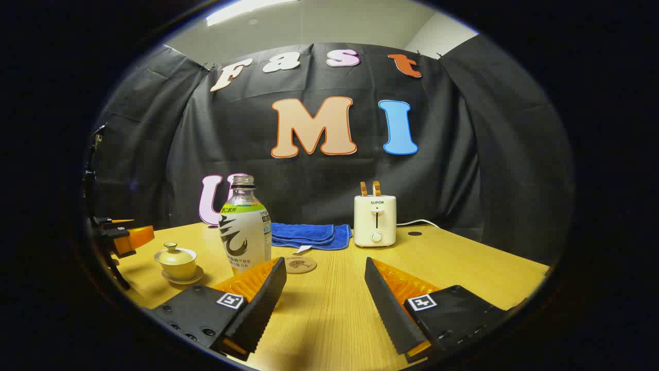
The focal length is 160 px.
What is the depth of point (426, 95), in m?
0.63
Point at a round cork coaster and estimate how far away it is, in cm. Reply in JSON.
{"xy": [300, 265], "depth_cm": 36.1}
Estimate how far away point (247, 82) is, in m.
0.67
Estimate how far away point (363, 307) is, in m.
0.19
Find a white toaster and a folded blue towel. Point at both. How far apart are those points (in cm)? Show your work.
White toaster: at (376, 219), depth ≈ 45.8 cm
Folded blue towel: at (309, 234), depth ≈ 57.3 cm
Offset in the image plane ≈ 22.5 cm
Depth offset = 57.3 − 45.8 = 11.5 cm
Distance = √(offset in the image plane² + depth offset²) = √(22.5² + 11.5²) = 25.3 cm
